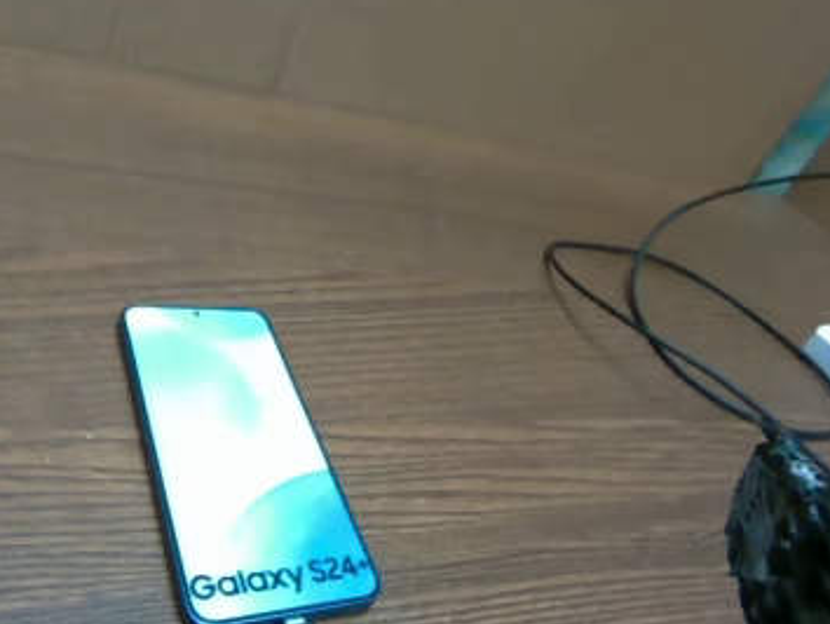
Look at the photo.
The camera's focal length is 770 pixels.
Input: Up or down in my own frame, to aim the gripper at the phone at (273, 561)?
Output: Move the gripper down.
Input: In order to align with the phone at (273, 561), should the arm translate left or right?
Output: For the phone at (273, 561), it's left.
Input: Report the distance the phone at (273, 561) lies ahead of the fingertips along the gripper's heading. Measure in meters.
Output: Roughly 0.121 m.
